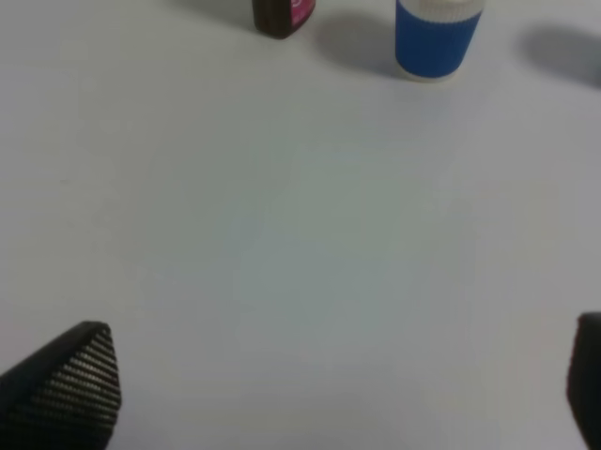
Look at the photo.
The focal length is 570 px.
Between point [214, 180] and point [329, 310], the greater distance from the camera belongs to point [214, 180].
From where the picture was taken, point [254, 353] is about 13.0 inches away.
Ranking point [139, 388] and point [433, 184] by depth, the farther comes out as point [433, 184].
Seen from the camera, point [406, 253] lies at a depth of 14.5 inches.
